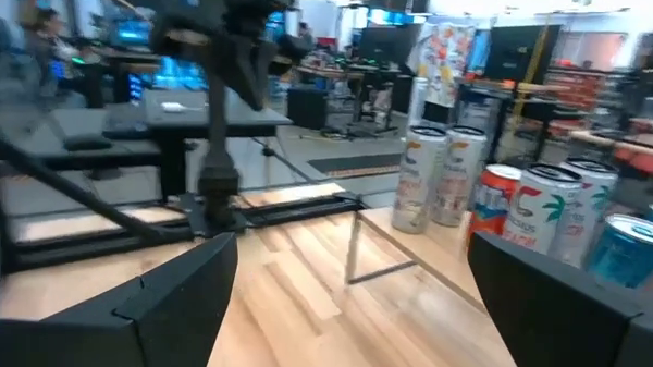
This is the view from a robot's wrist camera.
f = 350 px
camera range to the spot at (197, 149) (centimeters): 111
depth of the spot at (522, 213) (centimeters): 38
lens-to-spot at (603, 138) distance (centimeters): 237
range to the spot at (580, 122) (centimeters): 283
which nearer the spot at (438, 112) or the spot at (42, 298): spot at (42, 298)
the spot at (547, 310) camera depth (centimeters): 8
